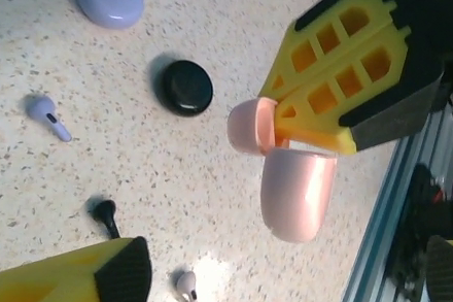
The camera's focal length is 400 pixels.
the pale pink charging case at x=298, y=177 or the lavender earbud at x=41, y=107 nearest fingertips: The pale pink charging case
